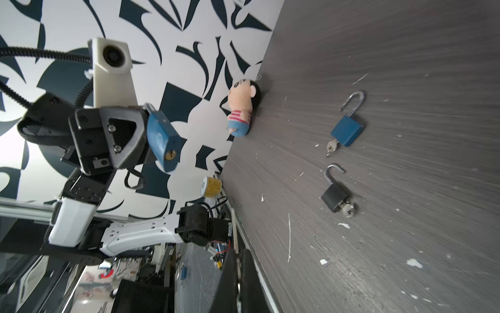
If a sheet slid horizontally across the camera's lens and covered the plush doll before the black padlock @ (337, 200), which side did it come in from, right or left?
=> Left
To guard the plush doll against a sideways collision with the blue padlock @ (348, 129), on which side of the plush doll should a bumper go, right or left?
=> Right
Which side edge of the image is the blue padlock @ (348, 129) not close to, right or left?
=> Left
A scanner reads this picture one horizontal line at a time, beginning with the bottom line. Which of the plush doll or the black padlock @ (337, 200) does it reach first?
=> The black padlock
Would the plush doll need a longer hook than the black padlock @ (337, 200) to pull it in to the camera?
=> Yes
